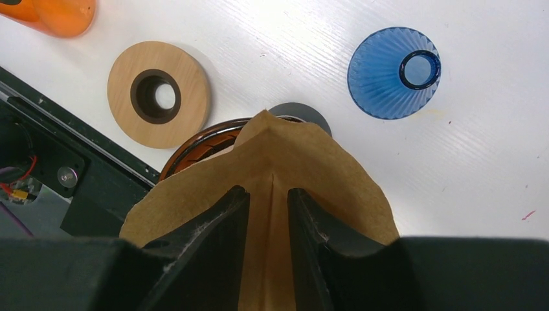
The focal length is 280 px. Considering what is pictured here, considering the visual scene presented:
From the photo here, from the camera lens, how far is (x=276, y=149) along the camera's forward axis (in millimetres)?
120

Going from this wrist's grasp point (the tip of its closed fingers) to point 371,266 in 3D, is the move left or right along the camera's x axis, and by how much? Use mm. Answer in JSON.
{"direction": "right", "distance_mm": 17}

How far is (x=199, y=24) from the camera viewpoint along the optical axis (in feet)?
1.03

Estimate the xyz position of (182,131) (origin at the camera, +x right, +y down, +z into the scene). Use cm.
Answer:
(-10.3, -2.6, 31.9)

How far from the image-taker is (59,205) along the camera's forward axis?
1.307 feet

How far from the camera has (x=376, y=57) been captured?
0.870 feet

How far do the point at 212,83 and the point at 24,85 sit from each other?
0.26 m

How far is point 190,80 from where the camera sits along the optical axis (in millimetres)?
304

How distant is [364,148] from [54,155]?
0.40 metres

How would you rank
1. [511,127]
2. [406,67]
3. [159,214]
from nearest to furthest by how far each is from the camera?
[159,214] → [406,67] → [511,127]

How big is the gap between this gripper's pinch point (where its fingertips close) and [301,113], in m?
0.18

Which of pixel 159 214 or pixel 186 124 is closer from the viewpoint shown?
pixel 159 214

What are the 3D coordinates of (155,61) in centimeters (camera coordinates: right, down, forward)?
(-12.8, -10.1, 30.4)

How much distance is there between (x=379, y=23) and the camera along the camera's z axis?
286mm

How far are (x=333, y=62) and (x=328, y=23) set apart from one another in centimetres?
4.1

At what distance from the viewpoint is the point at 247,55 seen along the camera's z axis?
313 millimetres

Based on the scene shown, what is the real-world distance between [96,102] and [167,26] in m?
0.14

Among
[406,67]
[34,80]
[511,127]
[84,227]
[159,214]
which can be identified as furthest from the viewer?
[84,227]

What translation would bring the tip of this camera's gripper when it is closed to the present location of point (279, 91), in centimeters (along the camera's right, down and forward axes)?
(1.0, -8.9, 16.8)

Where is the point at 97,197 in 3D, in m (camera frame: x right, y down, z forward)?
(-0.243, 0.061, 0.385)

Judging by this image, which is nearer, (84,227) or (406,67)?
(406,67)

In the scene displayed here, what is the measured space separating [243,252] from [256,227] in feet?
0.04

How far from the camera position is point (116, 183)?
1.230 feet

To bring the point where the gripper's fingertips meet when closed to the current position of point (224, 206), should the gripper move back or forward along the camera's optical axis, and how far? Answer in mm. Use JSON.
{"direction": "back", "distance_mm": 44}

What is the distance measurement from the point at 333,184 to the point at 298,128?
0.092 feet

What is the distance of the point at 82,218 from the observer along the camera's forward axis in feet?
1.30

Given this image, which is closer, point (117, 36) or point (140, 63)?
point (140, 63)
